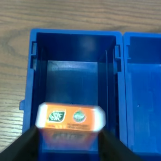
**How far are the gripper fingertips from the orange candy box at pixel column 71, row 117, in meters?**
0.017

